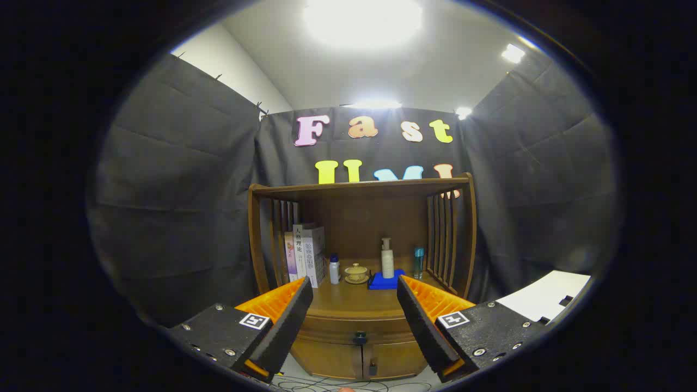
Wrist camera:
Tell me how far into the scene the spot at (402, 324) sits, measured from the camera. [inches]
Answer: 13.5 in.
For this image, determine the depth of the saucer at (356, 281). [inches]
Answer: 23.2 in.
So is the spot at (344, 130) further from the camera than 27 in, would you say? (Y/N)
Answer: Y.
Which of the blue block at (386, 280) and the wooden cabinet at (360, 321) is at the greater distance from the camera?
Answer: The blue block.
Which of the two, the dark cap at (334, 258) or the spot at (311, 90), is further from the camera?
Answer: The spot at (311, 90).
